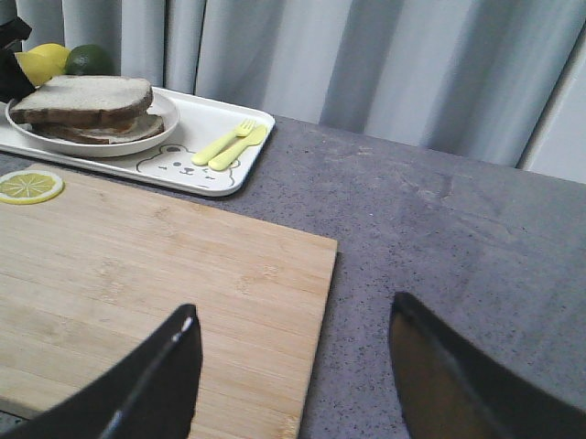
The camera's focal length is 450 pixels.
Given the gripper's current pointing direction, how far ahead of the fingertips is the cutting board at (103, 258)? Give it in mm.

232mm

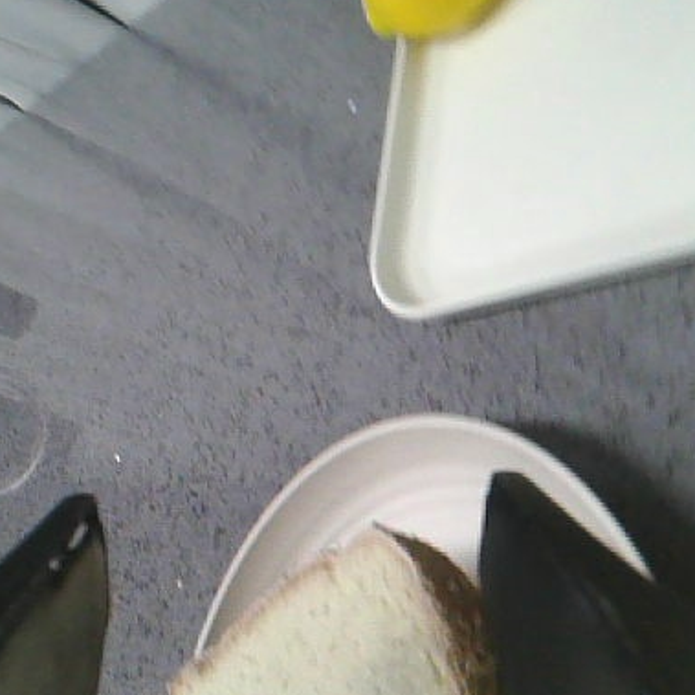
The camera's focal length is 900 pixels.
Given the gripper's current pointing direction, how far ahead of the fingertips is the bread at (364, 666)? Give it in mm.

71mm

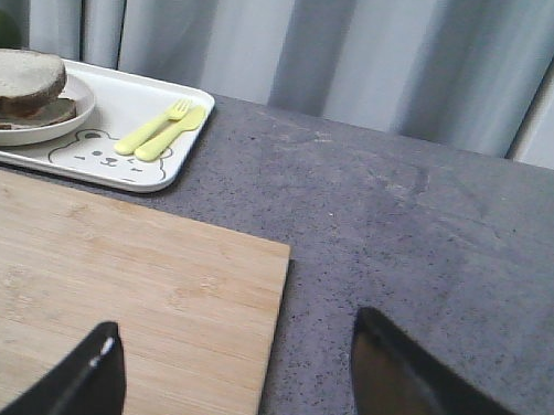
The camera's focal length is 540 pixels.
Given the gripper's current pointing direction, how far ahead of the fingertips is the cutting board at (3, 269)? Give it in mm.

228mm

